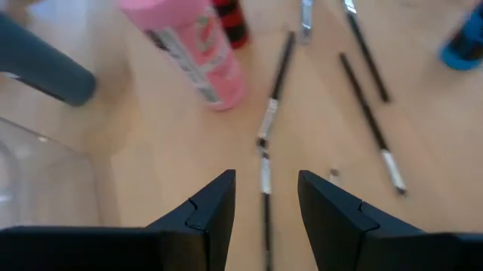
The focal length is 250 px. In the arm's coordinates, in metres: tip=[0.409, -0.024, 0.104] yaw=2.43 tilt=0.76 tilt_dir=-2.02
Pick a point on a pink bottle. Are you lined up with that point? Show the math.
Pink bottle: at (178, 22)
Spot straight below the gripper: (287, 206)
Offset right in the image ~ -0.045 m
Offset up in the image ~ 0.092 m
Image right, in the arm's axes = (cos(yaw), sin(yaw)) = (cos(2.43), sin(2.43)) = (-0.757, 0.653)
Image up, in the arm's axes = (-sin(yaw), cos(yaw)) = (-0.653, -0.757)
Move = offset right * image right + offset up * image up = -0.045 * (-0.757, 0.653) + 0.092 * (-0.653, -0.757) = (-0.026, -0.099) m
Goal = tip + move = (0.409, -0.024) + (-0.026, -0.099) = (0.383, -0.123) m
Distance to move = sqrt((-0.026)**2 + (-0.099)**2) = 0.102 m
Lined up (within 0.02 m)? 0.102 >= 0.02, so no
